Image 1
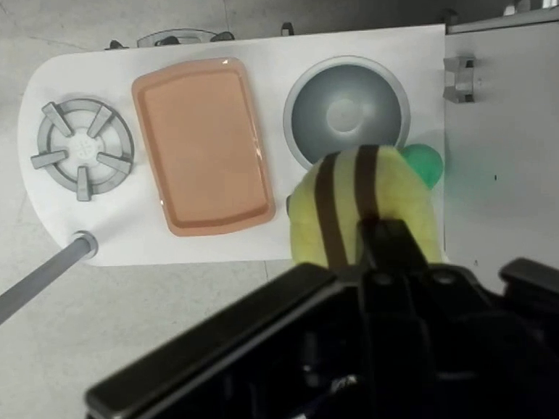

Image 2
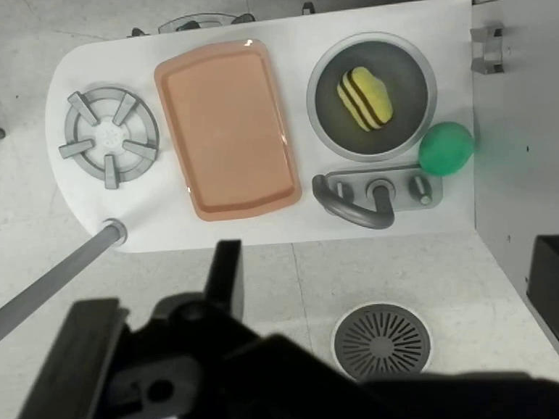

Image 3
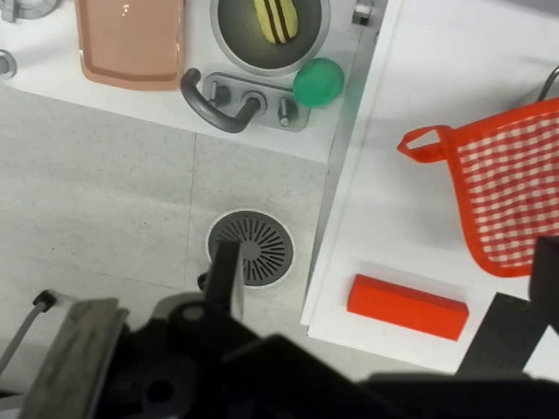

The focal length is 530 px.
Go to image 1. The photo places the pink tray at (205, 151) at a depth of 70.5 cm.
